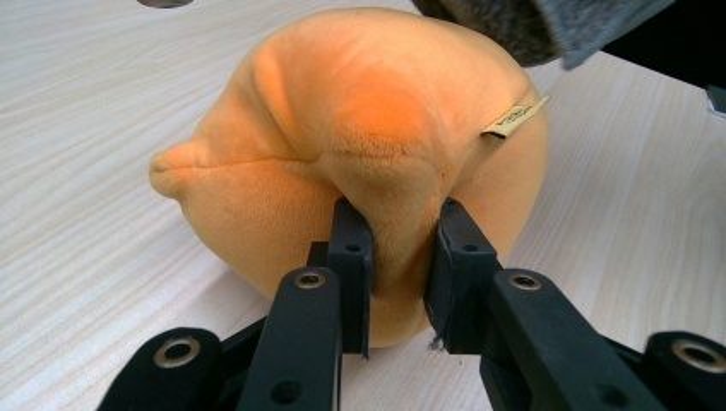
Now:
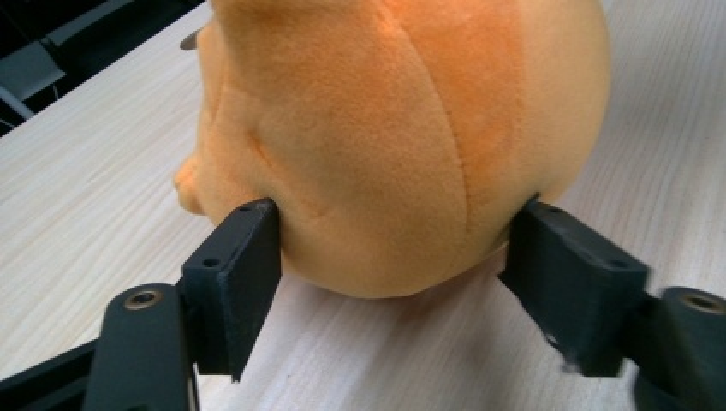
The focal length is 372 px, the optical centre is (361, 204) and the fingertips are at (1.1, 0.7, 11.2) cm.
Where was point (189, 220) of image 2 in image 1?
[125, 192]
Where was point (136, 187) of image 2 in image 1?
[62, 140]
